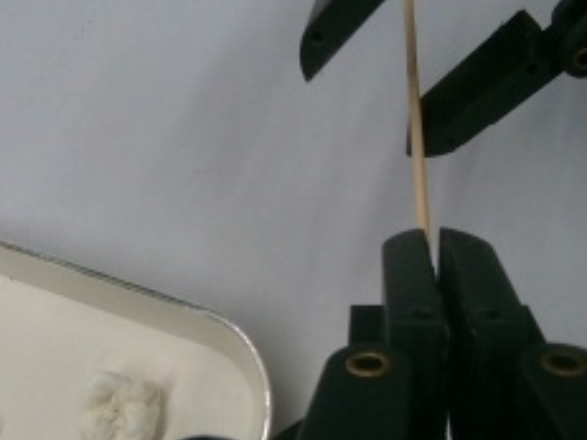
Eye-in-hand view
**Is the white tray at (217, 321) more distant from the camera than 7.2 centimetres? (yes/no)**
Yes.

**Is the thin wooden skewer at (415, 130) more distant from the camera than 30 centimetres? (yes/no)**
No.

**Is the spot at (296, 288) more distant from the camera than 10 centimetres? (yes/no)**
Yes.

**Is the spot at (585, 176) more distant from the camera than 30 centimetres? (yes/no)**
No.

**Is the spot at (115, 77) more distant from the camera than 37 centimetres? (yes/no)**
No.

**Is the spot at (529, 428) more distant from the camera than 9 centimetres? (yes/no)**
No.

